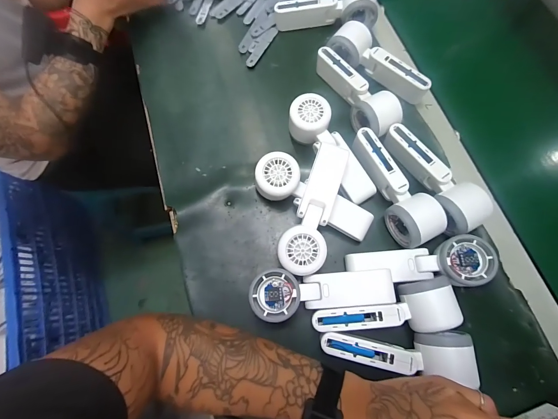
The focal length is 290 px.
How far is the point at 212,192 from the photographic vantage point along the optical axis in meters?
0.42

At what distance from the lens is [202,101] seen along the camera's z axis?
18.24 inches

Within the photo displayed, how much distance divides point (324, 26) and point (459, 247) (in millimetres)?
411

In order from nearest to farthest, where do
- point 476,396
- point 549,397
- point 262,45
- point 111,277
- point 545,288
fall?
1. point 476,396
2. point 549,397
3. point 545,288
4. point 262,45
5. point 111,277

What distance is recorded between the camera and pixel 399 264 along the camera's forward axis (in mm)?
356

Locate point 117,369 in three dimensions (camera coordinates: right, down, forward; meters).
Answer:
(-0.130, 0.129, 0.244)

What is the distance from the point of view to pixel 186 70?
0.47 m

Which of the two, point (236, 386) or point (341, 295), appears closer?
point (236, 386)

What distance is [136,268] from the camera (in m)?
1.06

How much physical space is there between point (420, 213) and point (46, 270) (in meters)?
0.95

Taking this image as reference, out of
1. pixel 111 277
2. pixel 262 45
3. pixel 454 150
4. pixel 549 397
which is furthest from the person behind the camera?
pixel 111 277

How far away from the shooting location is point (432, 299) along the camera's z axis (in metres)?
0.33

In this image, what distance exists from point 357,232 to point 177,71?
15.11 inches

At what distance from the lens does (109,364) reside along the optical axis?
9.53 inches

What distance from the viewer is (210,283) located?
1.235 ft

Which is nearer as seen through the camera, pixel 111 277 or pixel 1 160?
pixel 1 160

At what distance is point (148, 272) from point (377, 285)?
37.52 inches

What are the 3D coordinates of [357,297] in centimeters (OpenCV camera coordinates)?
(9.0, 10.0, 33.5)

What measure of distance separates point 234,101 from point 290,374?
0.39m

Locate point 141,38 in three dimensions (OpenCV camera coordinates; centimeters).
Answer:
(-23.2, -28.8, 48.6)

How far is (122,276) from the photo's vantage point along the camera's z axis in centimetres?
104.3

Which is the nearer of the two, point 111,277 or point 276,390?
point 276,390

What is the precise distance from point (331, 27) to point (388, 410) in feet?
1.76
